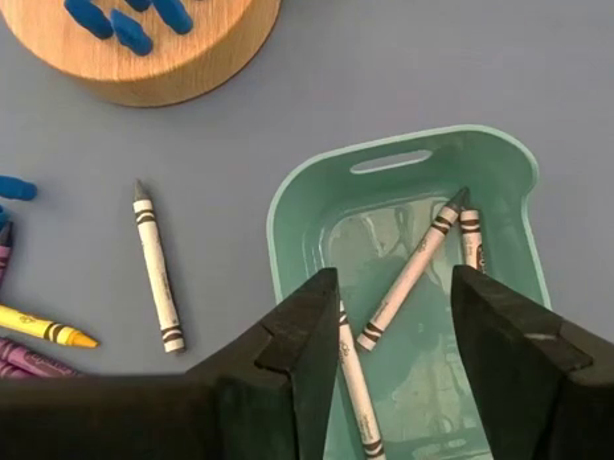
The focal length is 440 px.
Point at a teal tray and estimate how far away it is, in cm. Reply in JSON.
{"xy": [359, 200], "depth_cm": 21.6}
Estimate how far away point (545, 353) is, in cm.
6.6
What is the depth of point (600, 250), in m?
0.213
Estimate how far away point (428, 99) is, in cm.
22.8
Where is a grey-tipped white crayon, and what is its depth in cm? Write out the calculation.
Location: (144, 209)
Edge pixels: (138, 180), (175, 350)
Span in pixels = sqrt((175 - 138)**2 + (350 - 180)**2) = 174 px
True span ~ 8.9 cm
Distance from the camera = focal length * true span / span in pixels = 440 * 8.9 / 174 = 22.5 cm
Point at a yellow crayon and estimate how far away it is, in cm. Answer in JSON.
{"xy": [5, 313], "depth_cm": 21.1}
